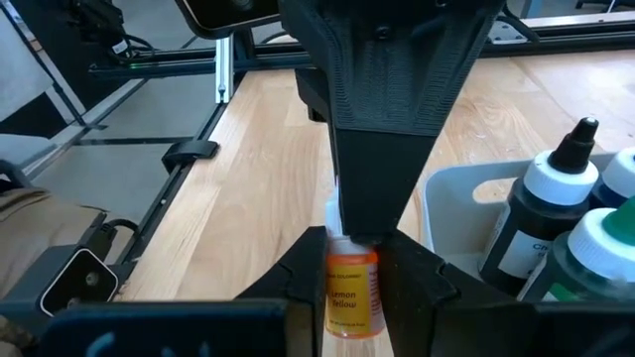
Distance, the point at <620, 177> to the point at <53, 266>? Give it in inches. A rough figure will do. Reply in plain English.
The estimated distance from the point at <53, 266> to the point at <620, 177> is 12in.
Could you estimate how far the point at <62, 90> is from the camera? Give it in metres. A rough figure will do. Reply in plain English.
The depth of the point at <62, 90> is 2.06m.
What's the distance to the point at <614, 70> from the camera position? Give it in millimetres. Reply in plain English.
Seen from the camera, the point at <614, 70> lies at a depth of 433mm.
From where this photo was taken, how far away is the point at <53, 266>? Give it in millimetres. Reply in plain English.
From where the picture was taken, the point at <53, 266> is about 194mm away.
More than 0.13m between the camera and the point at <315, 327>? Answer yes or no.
no
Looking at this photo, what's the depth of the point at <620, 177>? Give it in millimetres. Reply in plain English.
Looking through the camera, the point at <620, 177> is about 154mm away.
